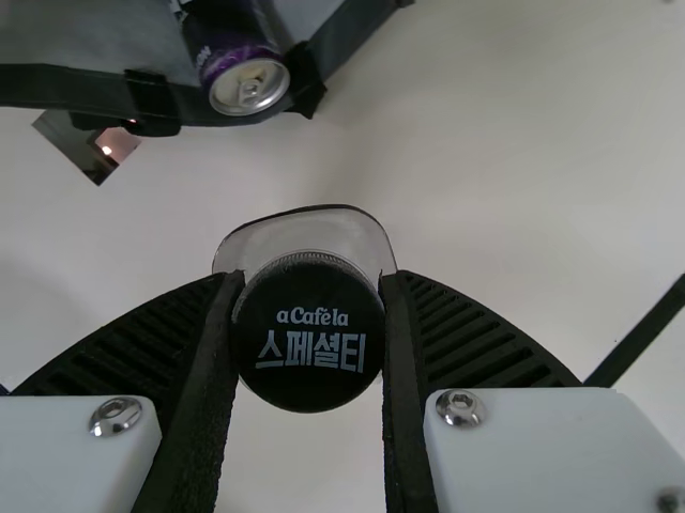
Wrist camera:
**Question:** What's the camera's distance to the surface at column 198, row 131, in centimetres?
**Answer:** approximately 32.4 centimetres

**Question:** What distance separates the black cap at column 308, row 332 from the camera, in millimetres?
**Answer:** approximately 97 millimetres

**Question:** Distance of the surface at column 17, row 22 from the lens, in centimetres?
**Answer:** approximately 22.3 centimetres

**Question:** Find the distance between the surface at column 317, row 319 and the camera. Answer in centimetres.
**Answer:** approximately 9.7 centimetres

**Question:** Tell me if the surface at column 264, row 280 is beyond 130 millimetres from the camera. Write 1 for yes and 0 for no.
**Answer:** 0

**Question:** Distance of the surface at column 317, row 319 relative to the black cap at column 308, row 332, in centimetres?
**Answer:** approximately 0.4 centimetres

